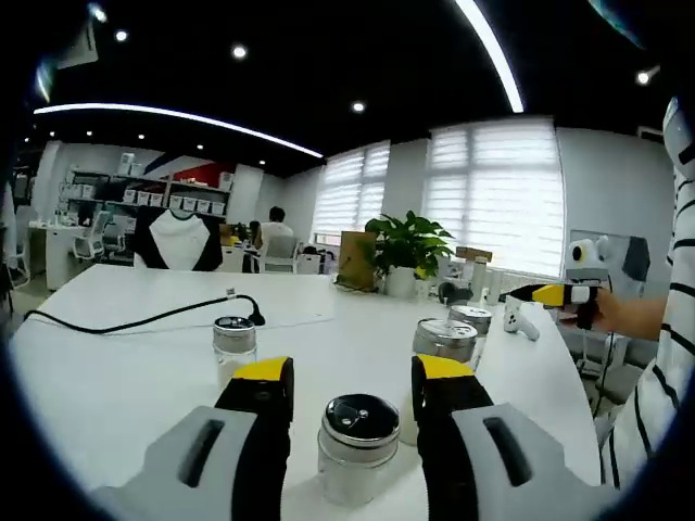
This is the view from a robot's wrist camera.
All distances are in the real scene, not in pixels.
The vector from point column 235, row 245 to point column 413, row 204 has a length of 2.28 meters.
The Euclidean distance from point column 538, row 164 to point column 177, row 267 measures 3.00 meters.
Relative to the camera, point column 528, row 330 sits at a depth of 0.46 meters.
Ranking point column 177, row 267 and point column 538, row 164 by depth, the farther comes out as point column 538, row 164.
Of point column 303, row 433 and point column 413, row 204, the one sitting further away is point column 413, row 204.
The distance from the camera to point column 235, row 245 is 2.55 meters.
